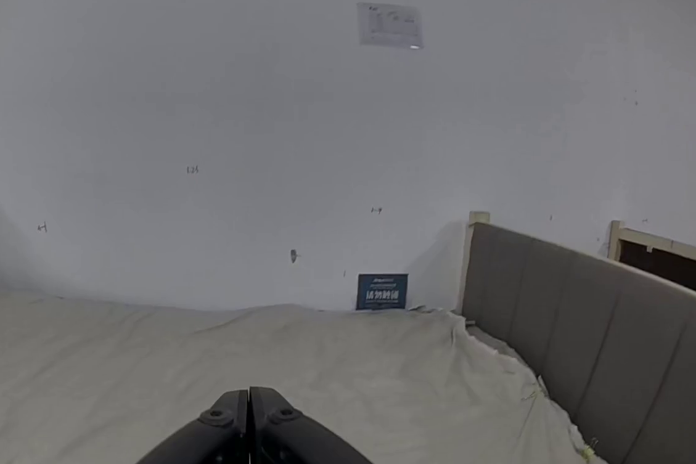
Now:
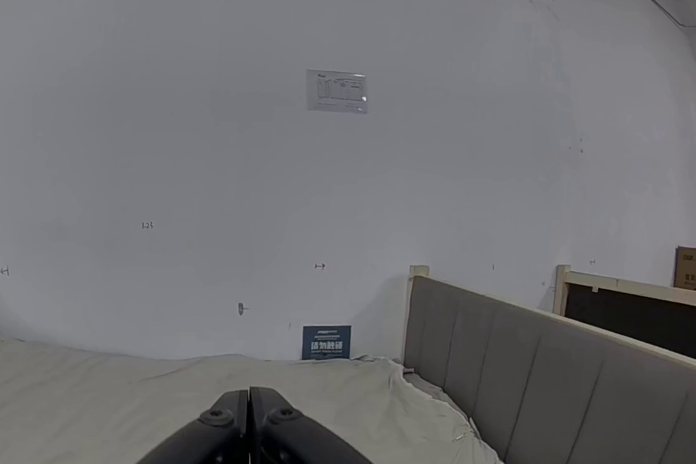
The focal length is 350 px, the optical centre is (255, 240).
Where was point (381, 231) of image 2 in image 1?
[439, 174]
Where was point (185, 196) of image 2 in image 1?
[231, 138]
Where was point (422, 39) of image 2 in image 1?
out of view
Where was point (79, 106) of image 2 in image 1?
[112, 52]
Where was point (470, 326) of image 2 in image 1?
[540, 277]
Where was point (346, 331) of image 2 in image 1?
[402, 279]
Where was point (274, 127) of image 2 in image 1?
[324, 63]
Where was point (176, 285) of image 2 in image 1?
[224, 232]
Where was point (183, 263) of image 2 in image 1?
[231, 209]
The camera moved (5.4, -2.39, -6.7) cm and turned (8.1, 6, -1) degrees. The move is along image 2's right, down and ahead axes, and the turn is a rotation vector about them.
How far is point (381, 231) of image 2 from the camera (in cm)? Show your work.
In image 1: (439, 174)
Lens distortion: too large to triangulate
Estimated depth ~ 122.0 cm
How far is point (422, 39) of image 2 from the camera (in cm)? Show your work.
In image 1: out of view, so can't triangulate
Estimated depth ~ 119.2 cm
